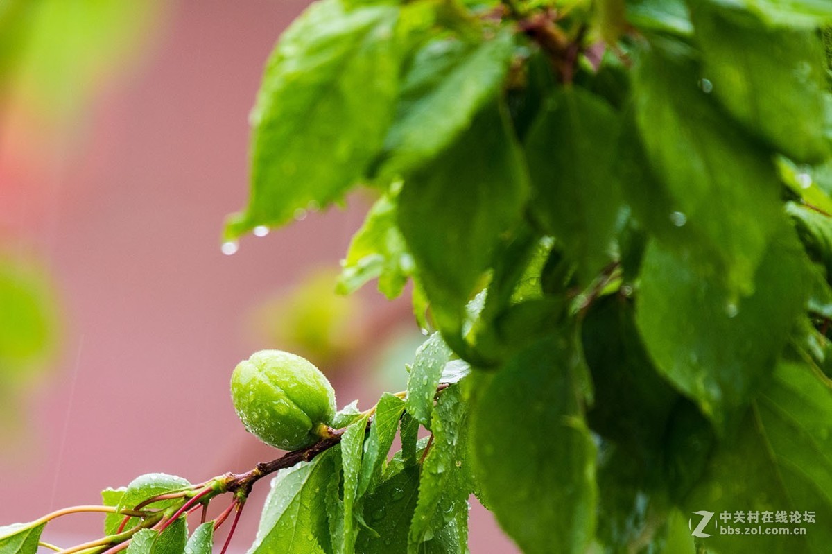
Measured along its longest side, the green leaf at (703, 171) is about 0.068 metres.
The distance between the lens and the green leaf at (703, 171) is 0.335 metres.
